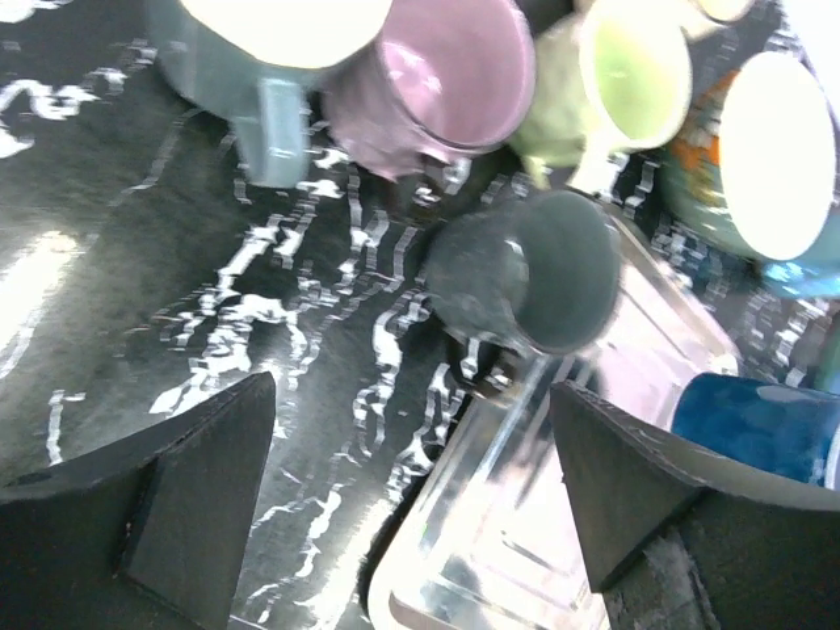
- If objects are stored in an array ordered by image column, with index 0 at the left, which gets index 0: the mauve mug located at column 439, row 91 or the blue mug located at column 777, row 429?
- The mauve mug
- Suppose wrapping paper unrolled sideways across the frame reached the blue mug located at column 777, row 429 first and the mauve mug located at column 439, row 91 second. Which edge, left or right, did it start at?
- Right
